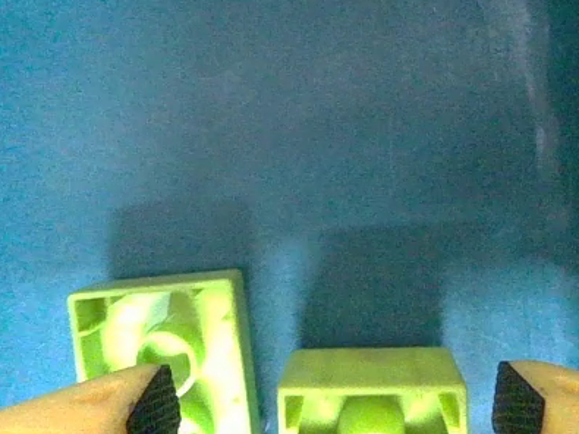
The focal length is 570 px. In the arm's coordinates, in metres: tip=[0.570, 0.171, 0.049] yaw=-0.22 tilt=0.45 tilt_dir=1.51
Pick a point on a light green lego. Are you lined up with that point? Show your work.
Light green lego: at (183, 321)
Going straight down, the gripper lands at: (341, 364)
Gap right in the image ≈ -0.031 m
Gap up in the image ≈ 0.006 m
Image right, in the arm's axes = (cos(yaw), sin(yaw)) = (cos(-0.22), sin(-0.22)) = (0.976, -0.218)
Image up, in the arm's axes = (-sin(yaw), cos(yaw)) = (0.218, 0.976)
Move = gap right * image right + gap up * image up = -0.031 * (0.976, -0.218) + 0.006 * (0.218, 0.976) = (-0.029, 0.013) m
Goal = tip + move = (0.570, 0.171) + (-0.029, 0.013) = (0.541, 0.184) m
Distance to move = sqrt((-0.029)^2 + 0.013^2) = 0.032 m
Lined up (within 0.02 m)? 0.032 >= 0.02, so no
